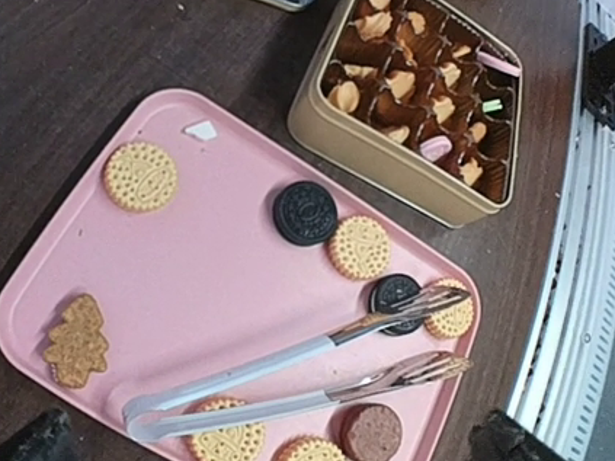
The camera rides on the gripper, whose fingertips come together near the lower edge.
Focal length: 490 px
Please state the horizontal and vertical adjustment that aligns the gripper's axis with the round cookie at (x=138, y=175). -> 8.8 cm left, 3.1 cm down
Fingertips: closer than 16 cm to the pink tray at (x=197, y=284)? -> no
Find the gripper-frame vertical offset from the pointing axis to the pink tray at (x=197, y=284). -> 9.5 cm down
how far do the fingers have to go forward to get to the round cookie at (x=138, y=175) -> approximately 22.2 cm
